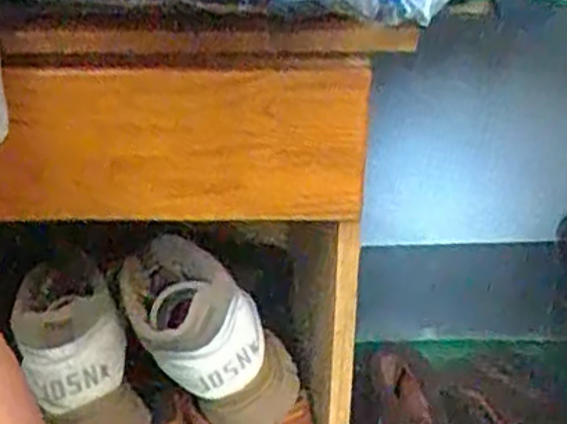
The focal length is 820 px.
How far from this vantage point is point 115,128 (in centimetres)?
51.7

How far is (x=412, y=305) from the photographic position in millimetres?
1108

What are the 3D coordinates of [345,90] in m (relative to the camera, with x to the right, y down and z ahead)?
(0.040, -0.079, 0.544)

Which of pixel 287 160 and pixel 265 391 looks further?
pixel 265 391

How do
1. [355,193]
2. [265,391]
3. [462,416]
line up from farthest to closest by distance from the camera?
1. [462,416]
2. [265,391]
3. [355,193]

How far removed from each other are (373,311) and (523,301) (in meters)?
0.190

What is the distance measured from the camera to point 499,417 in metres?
0.869

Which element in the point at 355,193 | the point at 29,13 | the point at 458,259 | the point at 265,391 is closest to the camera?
the point at 29,13

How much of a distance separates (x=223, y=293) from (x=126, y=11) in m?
0.248

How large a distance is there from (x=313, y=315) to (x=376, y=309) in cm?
50.0

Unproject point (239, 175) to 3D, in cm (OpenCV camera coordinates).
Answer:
(-2.9, -2.4, 54.6)

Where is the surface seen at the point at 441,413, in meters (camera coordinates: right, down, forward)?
(0.162, 0.208, 0.867)

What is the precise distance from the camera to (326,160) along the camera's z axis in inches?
22.60

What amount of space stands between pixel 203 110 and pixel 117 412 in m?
0.255

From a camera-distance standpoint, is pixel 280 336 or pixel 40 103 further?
pixel 280 336

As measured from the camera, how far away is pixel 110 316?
25.30 inches

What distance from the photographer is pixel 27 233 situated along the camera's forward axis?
0.636 meters

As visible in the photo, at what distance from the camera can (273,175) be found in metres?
0.554

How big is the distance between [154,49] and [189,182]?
0.089 metres

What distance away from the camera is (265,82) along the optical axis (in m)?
0.508

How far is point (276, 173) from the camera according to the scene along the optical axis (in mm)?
552

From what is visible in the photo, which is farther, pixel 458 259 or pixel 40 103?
pixel 458 259

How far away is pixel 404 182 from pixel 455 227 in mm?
129
